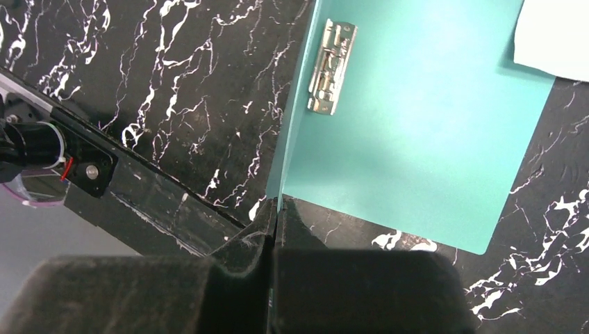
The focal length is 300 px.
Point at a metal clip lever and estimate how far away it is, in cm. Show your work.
Location: (338, 33)
Edges: (318, 113), (342, 22)
Size in the image = √((342 - 318)² + (113 - 22)²) = 94 px
Real size ≈ 9.9 cm
Distance from the camera = focal length × real size / size in the image = 300 × 9.9 / 94 = 31.6 cm
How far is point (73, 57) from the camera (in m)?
0.41
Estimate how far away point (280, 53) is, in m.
0.34
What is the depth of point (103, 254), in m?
0.44
